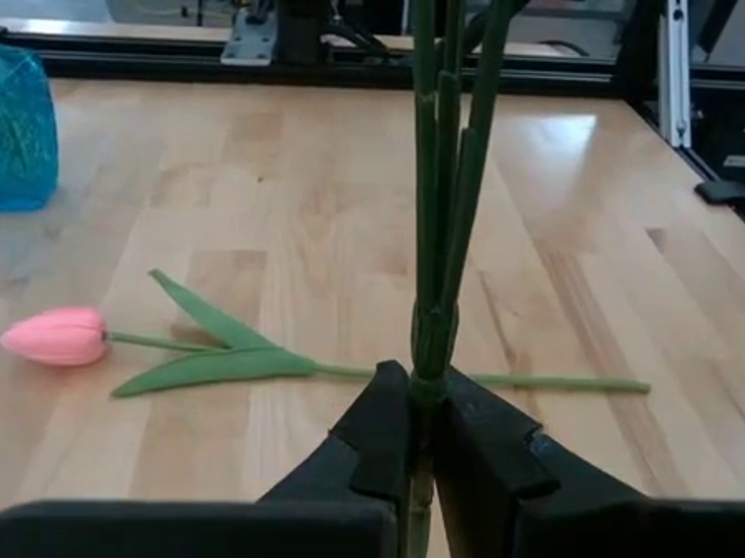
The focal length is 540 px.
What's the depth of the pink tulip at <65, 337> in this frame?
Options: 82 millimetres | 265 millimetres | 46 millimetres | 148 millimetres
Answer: 265 millimetres
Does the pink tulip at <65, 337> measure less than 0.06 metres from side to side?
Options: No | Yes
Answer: Yes
